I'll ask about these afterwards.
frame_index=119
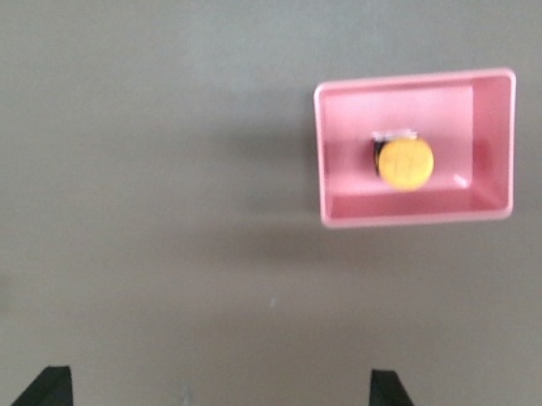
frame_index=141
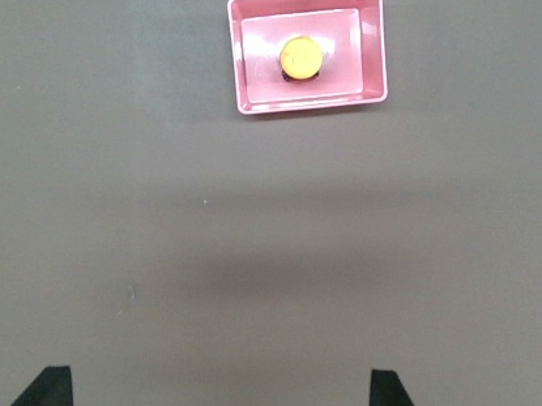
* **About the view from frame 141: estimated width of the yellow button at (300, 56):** 3.9cm.
